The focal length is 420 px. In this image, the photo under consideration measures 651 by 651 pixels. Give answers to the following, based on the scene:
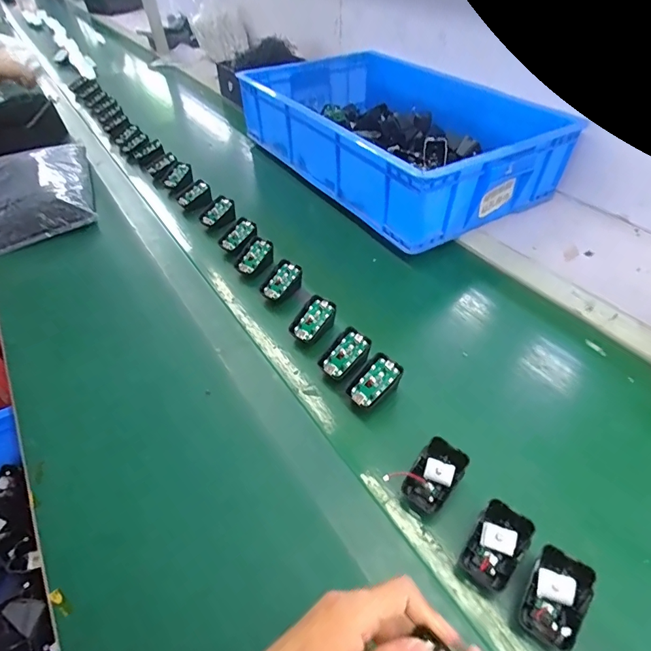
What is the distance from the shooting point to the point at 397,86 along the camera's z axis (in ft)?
3.44

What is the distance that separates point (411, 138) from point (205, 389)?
0.72 metres

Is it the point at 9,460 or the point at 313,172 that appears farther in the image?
the point at 313,172

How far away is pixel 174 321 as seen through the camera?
1.984 ft

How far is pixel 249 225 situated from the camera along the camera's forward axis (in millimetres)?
740

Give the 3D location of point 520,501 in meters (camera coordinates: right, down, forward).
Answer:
(0.275, 0.248, 0.594)

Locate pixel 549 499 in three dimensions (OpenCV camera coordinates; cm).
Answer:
(30.8, 23.9, 58.0)

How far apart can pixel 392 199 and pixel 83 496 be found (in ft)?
1.91

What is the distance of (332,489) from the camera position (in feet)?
1.54

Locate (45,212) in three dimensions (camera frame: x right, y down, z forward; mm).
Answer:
(-530, -213, 798)

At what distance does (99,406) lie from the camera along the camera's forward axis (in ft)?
1.65

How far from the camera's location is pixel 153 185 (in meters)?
0.96

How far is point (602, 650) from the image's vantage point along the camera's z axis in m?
0.51

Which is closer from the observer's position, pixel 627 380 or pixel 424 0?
pixel 627 380

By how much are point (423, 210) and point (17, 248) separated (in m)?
0.74

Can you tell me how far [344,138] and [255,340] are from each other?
40.4 cm

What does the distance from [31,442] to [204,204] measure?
1.727 ft

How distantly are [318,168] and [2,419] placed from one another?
70.7 cm

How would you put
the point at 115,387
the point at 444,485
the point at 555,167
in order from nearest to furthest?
1. the point at 444,485
2. the point at 115,387
3. the point at 555,167

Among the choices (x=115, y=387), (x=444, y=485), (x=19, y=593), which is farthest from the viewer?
(x=19, y=593)

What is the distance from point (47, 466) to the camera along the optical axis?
473 millimetres

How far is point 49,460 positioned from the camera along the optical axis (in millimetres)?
478

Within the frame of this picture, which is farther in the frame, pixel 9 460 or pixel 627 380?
pixel 9 460
